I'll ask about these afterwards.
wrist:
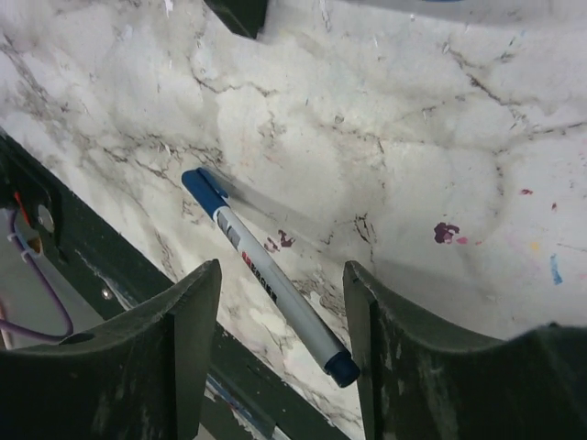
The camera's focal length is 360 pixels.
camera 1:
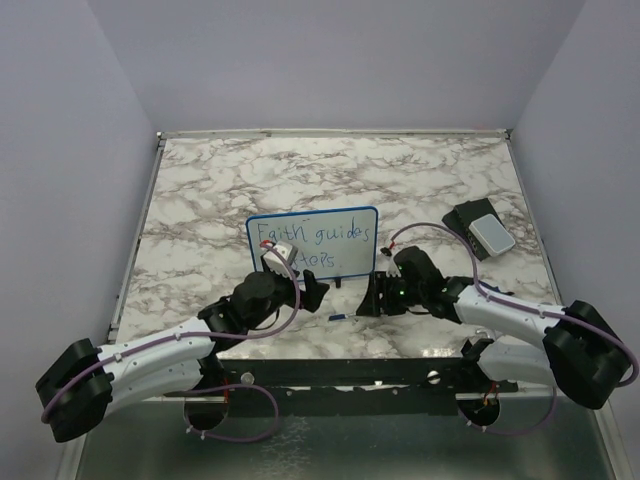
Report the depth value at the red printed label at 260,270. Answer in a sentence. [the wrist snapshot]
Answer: As far as I can tell, the red printed label at 260,270 is 15.1cm from the camera.
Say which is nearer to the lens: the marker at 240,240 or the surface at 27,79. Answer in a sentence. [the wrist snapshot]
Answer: Between the surface at 27,79 and the marker at 240,240, the nearer to the camera turns out to be the marker at 240,240.
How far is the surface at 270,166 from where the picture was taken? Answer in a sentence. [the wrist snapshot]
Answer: The surface at 270,166 lies at roughly 17.4cm from the camera.
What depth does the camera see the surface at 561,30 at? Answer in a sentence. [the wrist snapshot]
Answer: The surface at 561,30 lies at roughly 9.7cm from the camera.
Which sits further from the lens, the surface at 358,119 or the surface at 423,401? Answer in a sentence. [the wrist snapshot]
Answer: Of the surface at 423,401 and the surface at 358,119, the one sitting further away is the surface at 358,119.
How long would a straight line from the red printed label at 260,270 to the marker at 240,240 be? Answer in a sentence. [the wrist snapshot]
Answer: Between the red printed label at 260,270 and the marker at 240,240, the distance is 1.9cm.
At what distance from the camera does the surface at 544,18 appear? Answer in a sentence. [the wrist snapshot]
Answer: Looking through the camera, the surface at 544,18 is about 9.8cm away.
